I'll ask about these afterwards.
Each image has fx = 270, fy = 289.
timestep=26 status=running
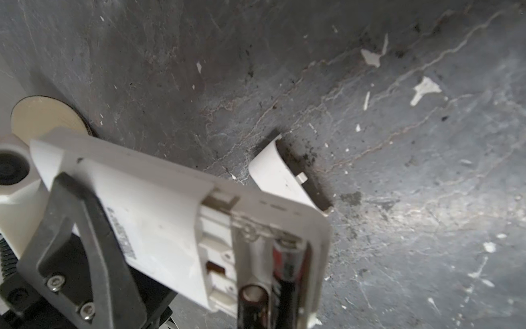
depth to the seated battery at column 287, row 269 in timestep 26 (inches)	3
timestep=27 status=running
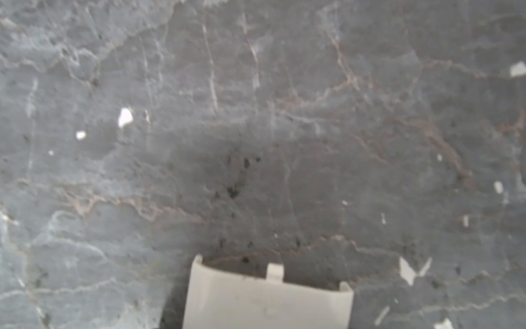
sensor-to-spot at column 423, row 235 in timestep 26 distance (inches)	5
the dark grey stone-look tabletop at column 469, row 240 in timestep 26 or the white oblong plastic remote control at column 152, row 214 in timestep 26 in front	white oblong plastic remote control
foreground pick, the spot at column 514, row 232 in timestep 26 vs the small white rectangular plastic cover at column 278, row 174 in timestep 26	spot at column 514, row 232 in timestep 26
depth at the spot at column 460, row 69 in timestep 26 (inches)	4
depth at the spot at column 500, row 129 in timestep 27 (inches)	4
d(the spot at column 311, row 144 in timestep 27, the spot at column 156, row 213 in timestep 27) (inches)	2
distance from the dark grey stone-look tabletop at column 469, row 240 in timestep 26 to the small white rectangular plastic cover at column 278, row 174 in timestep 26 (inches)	4
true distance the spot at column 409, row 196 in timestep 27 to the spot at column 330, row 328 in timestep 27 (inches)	2
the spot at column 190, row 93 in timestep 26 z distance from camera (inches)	8
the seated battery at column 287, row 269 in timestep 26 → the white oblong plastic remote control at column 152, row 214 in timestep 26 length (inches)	2
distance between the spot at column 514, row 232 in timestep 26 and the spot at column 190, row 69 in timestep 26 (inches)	8
